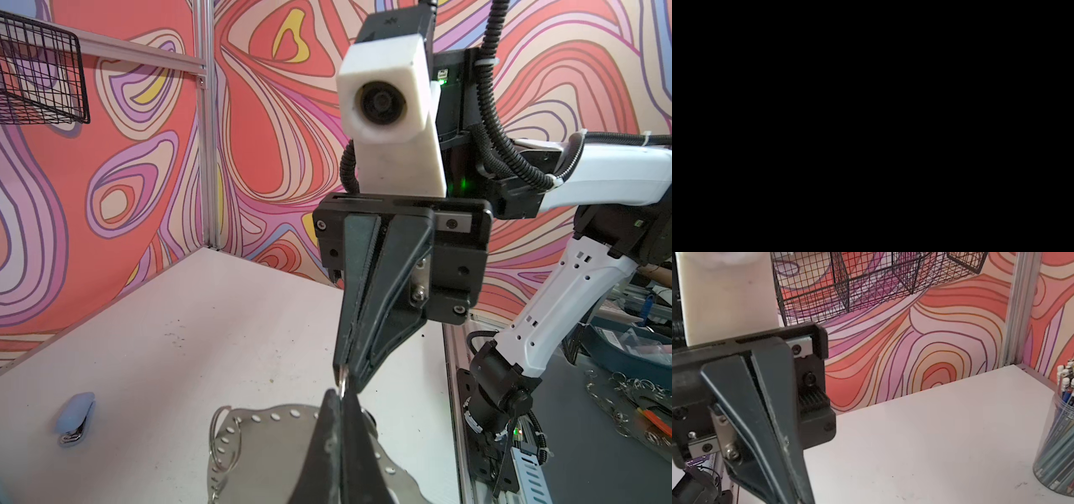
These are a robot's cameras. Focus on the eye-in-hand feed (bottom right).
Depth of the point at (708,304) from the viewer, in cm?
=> Around 13.8 cm.
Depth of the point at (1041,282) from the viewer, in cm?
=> Around 76.5 cm.
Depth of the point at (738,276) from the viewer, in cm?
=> Around 14.0 cm.
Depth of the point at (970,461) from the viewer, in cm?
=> Around 58.2 cm.
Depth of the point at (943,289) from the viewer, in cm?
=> Around 75.0 cm.
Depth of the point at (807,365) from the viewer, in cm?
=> Around 18.9 cm.
